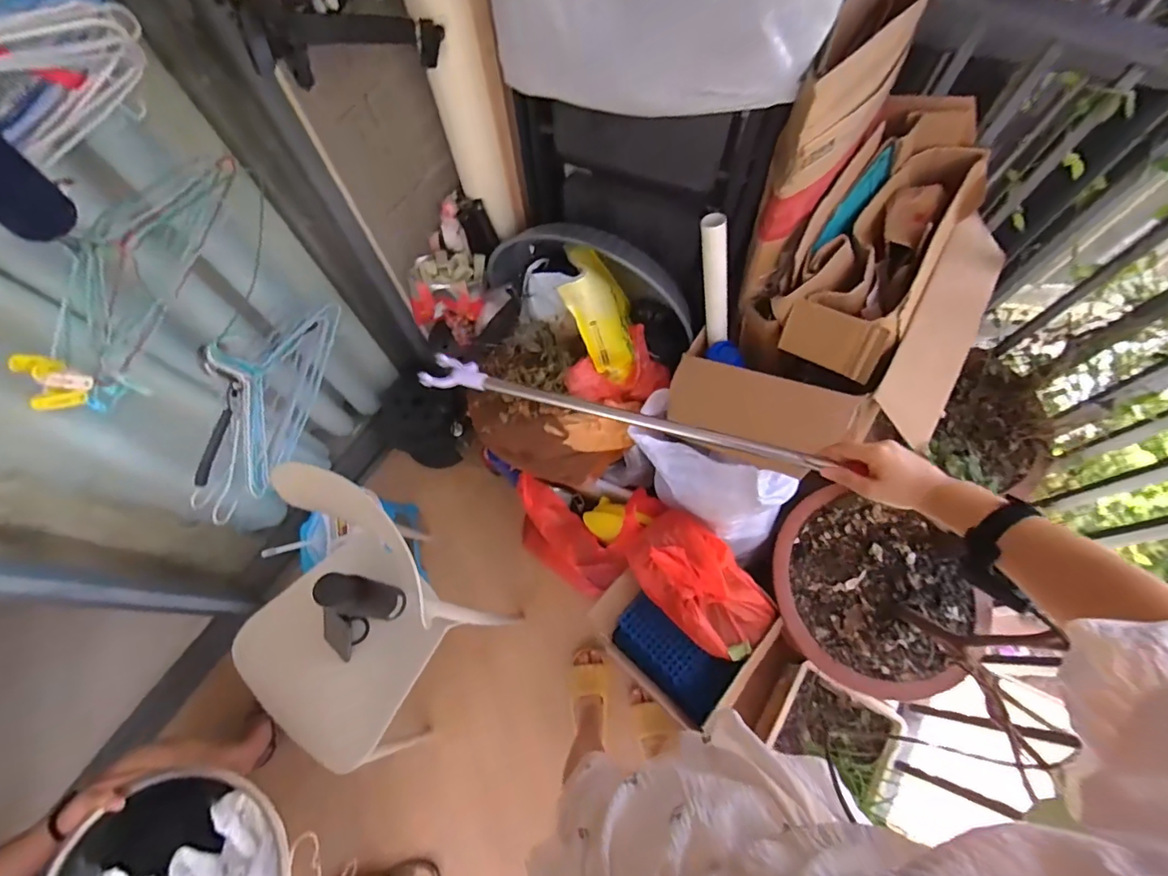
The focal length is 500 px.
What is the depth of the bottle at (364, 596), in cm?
89.4
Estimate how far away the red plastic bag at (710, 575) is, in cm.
102.7
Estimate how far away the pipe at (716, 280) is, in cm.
89.3
